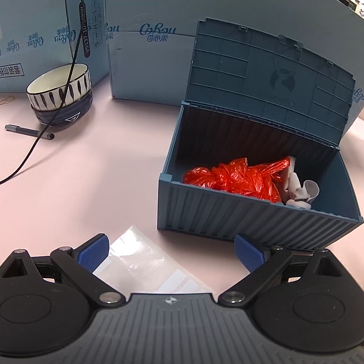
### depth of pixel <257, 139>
23.6 cm

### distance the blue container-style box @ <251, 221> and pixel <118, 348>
16.7 cm

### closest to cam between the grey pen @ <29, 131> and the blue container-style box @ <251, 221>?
The blue container-style box

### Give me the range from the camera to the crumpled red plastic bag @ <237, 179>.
19.0 cm

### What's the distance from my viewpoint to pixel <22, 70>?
32.2 cm

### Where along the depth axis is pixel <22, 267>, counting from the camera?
7.1 cm

